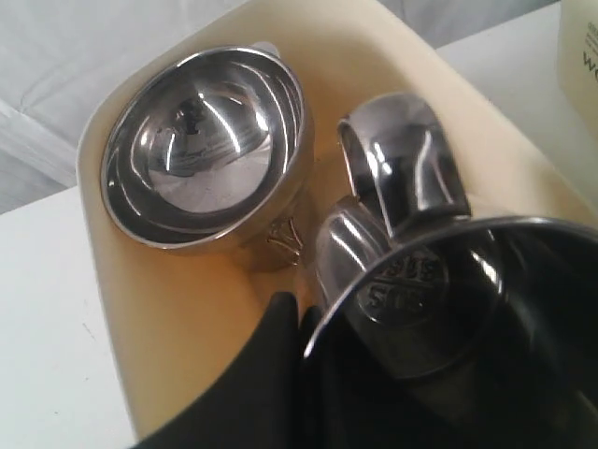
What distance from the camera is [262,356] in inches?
3.34

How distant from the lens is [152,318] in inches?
8.65

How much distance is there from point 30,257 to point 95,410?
6.90 inches

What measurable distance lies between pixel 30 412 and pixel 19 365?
0.147 ft

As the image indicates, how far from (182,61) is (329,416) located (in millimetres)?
235

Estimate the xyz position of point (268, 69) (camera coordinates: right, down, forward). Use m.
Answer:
(-0.015, -0.070, 0.241)

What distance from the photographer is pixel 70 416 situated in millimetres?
348

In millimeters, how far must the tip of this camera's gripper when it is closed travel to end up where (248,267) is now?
213

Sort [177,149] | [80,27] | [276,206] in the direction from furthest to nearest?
[80,27], [177,149], [276,206]

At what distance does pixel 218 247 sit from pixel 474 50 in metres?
0.287

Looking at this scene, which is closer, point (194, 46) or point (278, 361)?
point (278, 361)

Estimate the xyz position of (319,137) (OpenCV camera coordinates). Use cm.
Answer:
(1.6, -5.1, 35.4)

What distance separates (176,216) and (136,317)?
0.180 feet

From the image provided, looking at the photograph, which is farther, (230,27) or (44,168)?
(44,168)

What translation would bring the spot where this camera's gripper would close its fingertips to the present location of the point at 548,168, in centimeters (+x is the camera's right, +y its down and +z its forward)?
(8.8, -4.4, 4.7)

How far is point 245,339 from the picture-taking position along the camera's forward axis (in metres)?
0.293

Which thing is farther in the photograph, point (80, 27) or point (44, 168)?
point (44, 168)

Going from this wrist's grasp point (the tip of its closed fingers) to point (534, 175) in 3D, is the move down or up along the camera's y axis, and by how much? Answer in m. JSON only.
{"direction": "up", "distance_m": 0.043}

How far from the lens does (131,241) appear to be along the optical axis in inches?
9.47

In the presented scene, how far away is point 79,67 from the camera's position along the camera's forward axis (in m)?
0.429

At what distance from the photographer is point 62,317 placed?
0.395 meters

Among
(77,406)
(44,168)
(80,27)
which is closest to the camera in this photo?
(77,406)

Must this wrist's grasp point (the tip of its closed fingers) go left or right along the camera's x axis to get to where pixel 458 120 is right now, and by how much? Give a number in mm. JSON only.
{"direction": "right", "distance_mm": 72}

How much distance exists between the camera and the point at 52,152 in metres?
0.513

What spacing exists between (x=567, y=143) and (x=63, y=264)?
1.393 feet

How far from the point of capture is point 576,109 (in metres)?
0.315

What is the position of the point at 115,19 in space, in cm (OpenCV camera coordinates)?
(-15.5, -15.7, 39.5)
